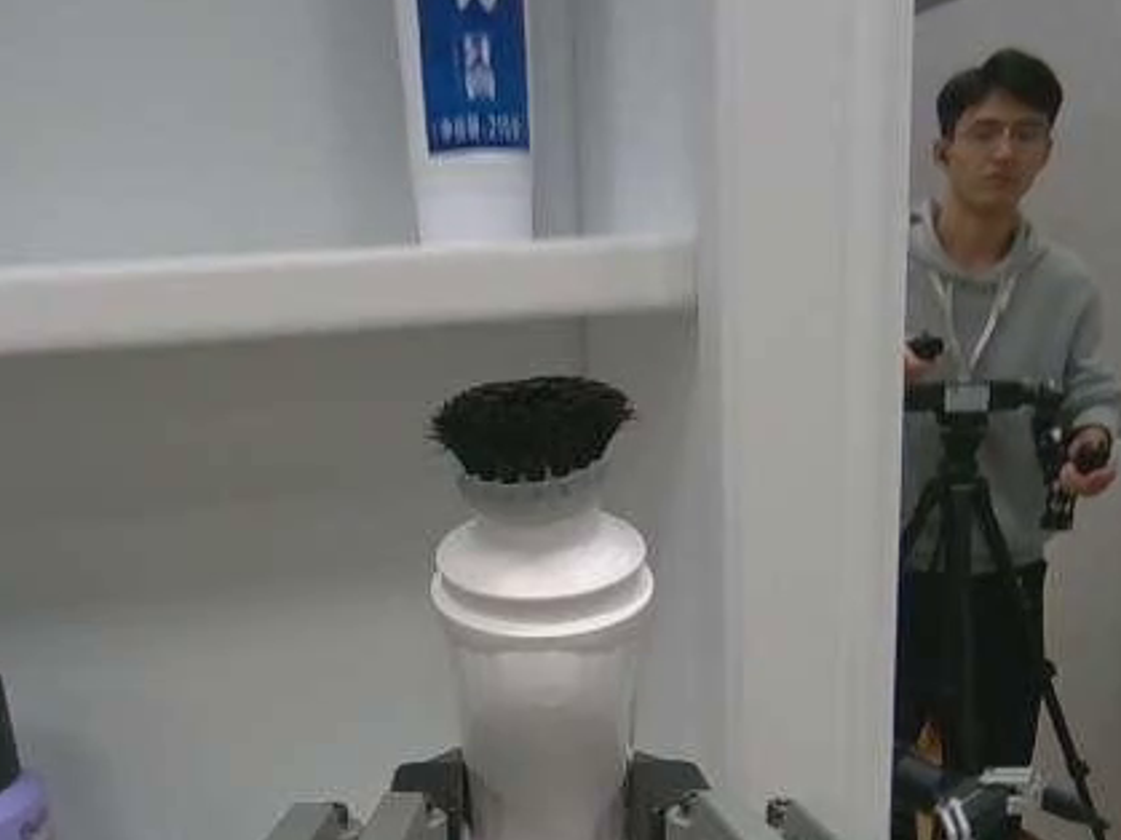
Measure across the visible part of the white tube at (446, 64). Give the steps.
Real span ≈ 3.3 cm
Edge pixels: (402, 67), (527, 60)
Span in the image = √((527 - 402)² + (67 - 60)²) = 125 px
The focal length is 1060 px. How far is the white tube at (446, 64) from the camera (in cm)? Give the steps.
Depth = focal length · real span / span in the image = 1060 · 3.3 / 125 = 28.0 cm
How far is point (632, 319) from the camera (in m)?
0.300
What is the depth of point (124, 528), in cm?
32.7
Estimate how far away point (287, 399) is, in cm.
33.0
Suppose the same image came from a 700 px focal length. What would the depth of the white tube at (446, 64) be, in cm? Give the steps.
Depth = focal length · real span / span in the image = 700 · 3.3 / 125 = 18.5 cm
